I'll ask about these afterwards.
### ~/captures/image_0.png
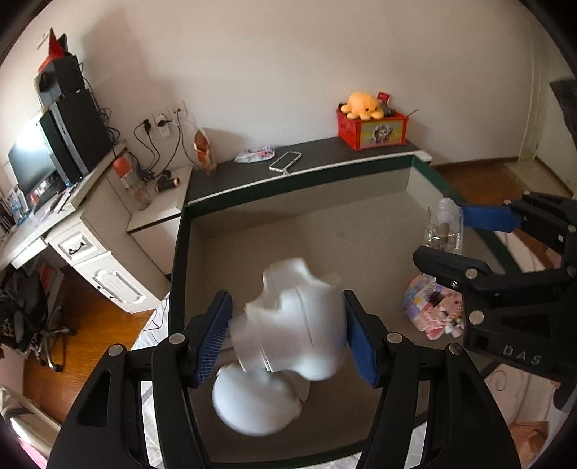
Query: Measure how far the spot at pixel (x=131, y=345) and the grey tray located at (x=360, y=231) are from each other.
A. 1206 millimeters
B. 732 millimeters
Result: A.
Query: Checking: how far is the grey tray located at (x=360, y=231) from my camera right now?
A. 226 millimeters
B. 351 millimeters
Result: A.
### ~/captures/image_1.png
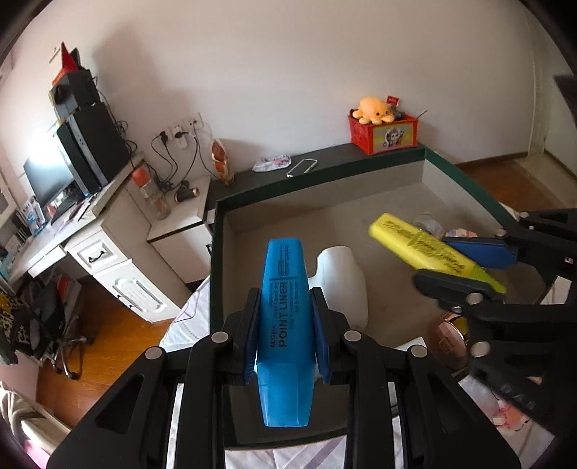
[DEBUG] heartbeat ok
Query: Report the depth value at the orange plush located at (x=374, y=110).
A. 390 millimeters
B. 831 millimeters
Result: B.
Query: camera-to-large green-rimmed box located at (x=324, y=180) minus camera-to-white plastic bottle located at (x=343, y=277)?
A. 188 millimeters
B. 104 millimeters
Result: B.
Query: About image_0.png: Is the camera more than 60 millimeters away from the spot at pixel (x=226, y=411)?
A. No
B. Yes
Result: B.
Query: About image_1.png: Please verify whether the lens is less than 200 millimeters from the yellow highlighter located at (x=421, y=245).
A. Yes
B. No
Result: A.
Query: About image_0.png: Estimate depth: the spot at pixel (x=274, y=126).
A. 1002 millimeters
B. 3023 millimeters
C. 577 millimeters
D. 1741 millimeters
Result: A.
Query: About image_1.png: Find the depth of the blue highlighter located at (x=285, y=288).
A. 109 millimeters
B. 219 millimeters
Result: A.
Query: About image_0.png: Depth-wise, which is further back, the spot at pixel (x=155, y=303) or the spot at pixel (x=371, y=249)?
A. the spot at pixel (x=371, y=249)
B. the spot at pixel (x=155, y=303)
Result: B.
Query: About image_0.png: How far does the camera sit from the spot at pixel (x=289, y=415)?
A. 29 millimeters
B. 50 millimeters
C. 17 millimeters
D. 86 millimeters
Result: D.
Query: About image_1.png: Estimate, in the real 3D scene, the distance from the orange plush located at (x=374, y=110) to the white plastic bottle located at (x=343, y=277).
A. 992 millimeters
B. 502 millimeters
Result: A.
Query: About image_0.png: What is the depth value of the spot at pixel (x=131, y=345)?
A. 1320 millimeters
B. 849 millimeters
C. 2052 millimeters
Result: B.
